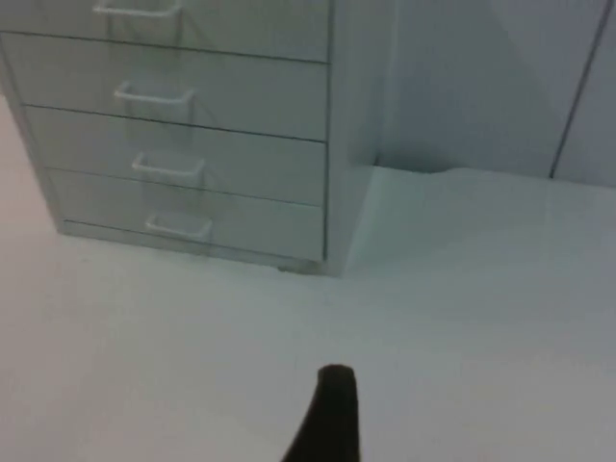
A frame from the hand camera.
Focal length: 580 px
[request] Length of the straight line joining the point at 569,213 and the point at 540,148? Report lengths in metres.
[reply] 0.088 m.
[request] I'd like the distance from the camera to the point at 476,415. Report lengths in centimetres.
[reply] 50.9 cm.
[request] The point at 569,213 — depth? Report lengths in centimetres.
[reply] 69.5 cm.
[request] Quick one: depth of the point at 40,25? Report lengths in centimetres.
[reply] 51.5 cm.
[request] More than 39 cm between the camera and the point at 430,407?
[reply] Yep.
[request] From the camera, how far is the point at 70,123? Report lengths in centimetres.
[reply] 58.5 cm.
